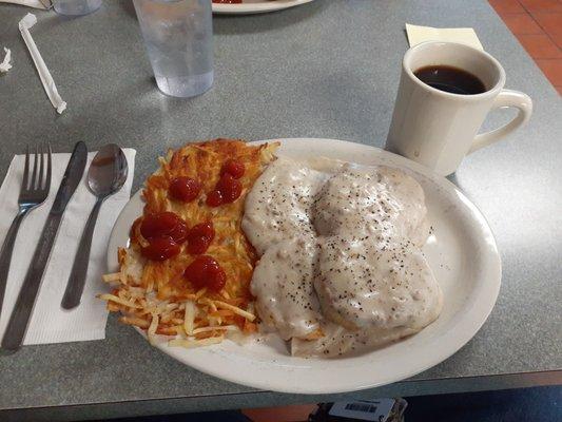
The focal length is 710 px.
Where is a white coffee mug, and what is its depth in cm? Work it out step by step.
Position in the image: (447, 112)
Opposite edges: (388, 150), (504, 71)
Size in the image = √((504 − 388)² + (150 − 71)²) = 140 px
True size ≈ 12.0 cm
Distance = focal length × true size / size in the image = 710 × 12.0 / 140 = 60.9 cm
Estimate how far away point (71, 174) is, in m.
0.63
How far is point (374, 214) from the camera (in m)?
0.55
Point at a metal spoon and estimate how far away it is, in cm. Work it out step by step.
Position in the image: (101, 188)
Opposite edges: (68, 308), (114, 144)
Size in the image = √((114 − 68)² + (308 − 144)²) = 170 px
True size ≈ 15.1 cm
Distance = focal length × true size / size in the image = 710 × 15.1 / 170 = 63.1 cm
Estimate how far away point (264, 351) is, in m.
0.50
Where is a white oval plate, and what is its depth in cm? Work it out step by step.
Position in the image: (389, 363)
Opposite edges: (174, 357), (497, 249)
Size in the image = √((497 − 174)² + (357 − 249)²) = 341 px
True size ≈ 24.4 cm
Distance = focal length × true size / size in the image = 710 × 24.4 / 341 = 50.8 cm
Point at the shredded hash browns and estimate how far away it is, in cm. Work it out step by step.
Position in the image: (229, 247)
Opposite edges: (170, 344), (225, 139)
Size in the image = √((225 − 170)² + (344 − 139)²) = 212 px
True size ≈ 15.7 cm
Distance = focal length × true size / size in the image = 710 × 15.7 / 212 = 52.6 cm
